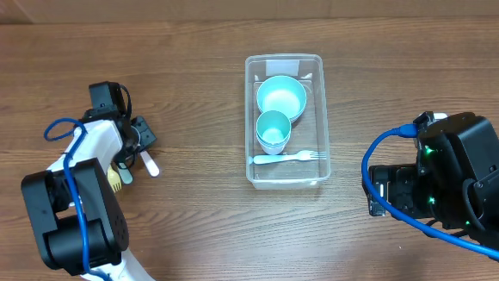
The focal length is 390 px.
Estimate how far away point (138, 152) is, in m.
0.860
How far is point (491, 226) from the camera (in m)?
0.342
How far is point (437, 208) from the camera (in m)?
0.438
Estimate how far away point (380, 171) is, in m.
0.499
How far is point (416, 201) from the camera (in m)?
0.479
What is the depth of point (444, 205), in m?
0.425
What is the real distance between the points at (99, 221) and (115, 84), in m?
0.371
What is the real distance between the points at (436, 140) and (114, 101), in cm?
60.4
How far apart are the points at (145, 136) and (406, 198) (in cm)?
58.7
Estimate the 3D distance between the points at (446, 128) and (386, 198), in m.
0.149
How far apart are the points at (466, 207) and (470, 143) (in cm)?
7.2
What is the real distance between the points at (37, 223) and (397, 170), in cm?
44.3
